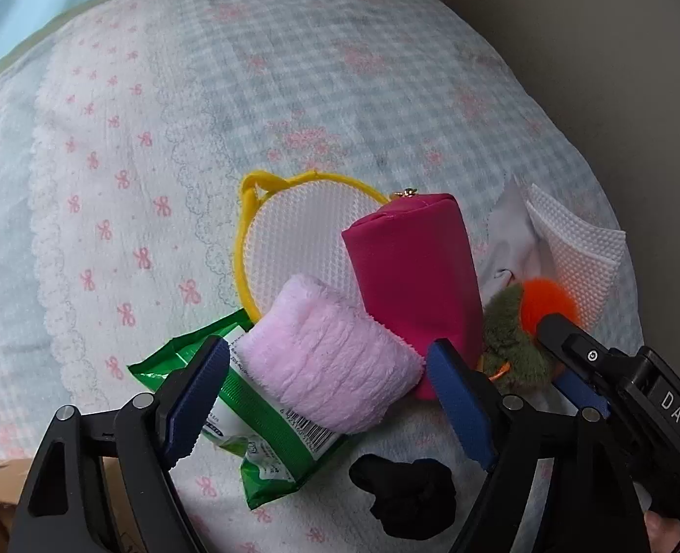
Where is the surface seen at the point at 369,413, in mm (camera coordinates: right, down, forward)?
(13, 61, 124)

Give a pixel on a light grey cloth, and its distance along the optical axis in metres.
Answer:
(510, 240), 0.208 metres

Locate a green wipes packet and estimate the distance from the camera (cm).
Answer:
[260, 422], 11.8 cm

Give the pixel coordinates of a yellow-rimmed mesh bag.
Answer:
[295, 236]

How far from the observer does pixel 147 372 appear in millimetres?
114

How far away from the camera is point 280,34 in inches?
8.31

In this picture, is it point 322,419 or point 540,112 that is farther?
point 540,112

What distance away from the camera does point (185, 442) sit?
0.230 ft

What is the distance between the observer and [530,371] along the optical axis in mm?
136

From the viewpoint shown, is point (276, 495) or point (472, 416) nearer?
point (472, 416)

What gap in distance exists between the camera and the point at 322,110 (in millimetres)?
202

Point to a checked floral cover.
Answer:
(280,84)

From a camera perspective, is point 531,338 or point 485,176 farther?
point 485,176

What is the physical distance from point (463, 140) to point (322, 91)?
0.405 feet

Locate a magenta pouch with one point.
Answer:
(417,275)

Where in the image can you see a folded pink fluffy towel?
[329,358]

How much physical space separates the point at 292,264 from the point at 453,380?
10.0 cm

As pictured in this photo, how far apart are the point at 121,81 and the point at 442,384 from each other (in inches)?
12.61

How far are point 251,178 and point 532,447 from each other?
0.549 ft

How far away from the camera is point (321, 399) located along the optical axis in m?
0.116

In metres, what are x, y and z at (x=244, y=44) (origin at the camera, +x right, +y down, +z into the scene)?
(-0.084, -0.206, 0.202)

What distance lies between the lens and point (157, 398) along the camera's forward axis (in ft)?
0.236

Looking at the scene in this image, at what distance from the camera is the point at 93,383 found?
140mm
